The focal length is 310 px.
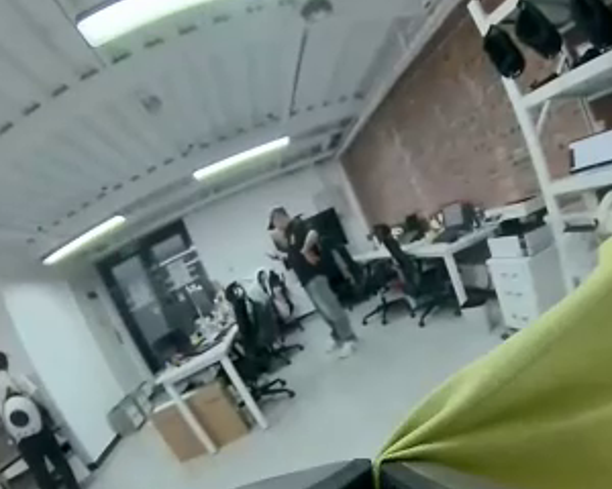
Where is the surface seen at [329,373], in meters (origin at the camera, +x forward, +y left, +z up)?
(2.736, -0.197, -1.218)

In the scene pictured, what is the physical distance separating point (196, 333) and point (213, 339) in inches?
23.76

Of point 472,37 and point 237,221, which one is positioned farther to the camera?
point 237,221

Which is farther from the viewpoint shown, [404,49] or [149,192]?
[149,192]

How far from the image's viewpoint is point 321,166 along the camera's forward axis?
5206mm

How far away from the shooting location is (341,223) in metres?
5.11

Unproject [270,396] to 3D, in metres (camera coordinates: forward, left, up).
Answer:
(2.803, 0.392, -1.464)

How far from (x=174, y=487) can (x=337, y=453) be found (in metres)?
1.38

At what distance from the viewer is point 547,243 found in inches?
63.58

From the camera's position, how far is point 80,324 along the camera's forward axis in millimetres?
4080

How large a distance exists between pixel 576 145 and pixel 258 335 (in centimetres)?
260.0

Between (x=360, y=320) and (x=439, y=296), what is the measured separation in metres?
1.22

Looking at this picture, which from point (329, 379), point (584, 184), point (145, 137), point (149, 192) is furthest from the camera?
point (149, 192)

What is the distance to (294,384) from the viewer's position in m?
2.85

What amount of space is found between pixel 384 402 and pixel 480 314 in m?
1.02

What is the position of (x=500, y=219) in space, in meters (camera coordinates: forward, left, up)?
(1.811, -1.271, 0.214)

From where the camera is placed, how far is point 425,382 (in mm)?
1851

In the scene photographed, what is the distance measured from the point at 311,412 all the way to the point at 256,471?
0.63 metres

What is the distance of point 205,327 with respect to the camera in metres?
3.21

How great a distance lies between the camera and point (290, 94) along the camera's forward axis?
3.52m

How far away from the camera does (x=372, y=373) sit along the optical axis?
7.691ft

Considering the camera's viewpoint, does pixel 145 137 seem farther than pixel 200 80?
Yes

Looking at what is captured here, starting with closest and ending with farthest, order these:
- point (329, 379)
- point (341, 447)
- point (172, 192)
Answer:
1. point (341, 447)
2. point (329, 379)
3. point (172, 192)
